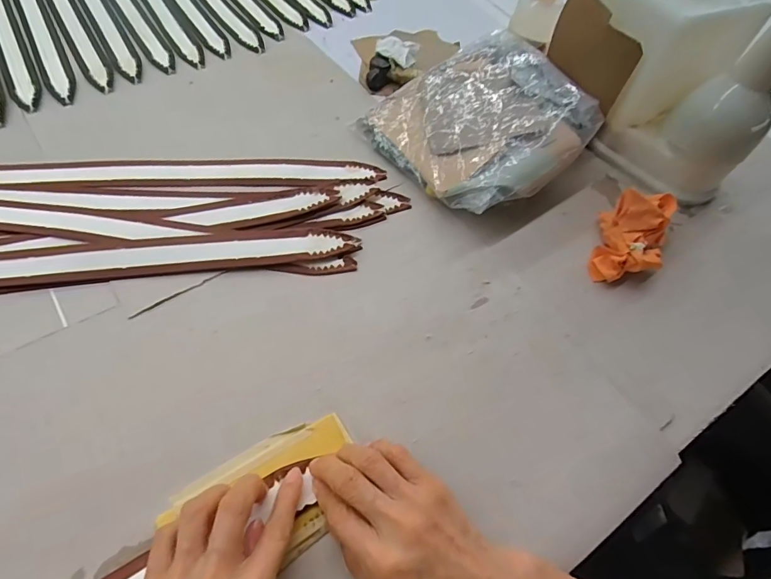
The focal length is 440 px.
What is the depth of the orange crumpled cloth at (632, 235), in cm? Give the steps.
Edge pixels: (631, 187), (631, 273)
True span ≈ 8.4 cm
Span in the image = 273 - 187 = 86 px
Depth = focal length · true span / span in the image = 440 · 8.4 / 86 = 43.0 cm
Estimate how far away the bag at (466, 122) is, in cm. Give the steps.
Edge pixels: (414, 180), (559, 68)
True span ≈ 20.8 cm
Span in the image = √((559 - 414)² + (180 - 68)²) = 183 px
Depth = focal length · true span / span in the image = 440 · 20.8 / 183 = 50.0 cm
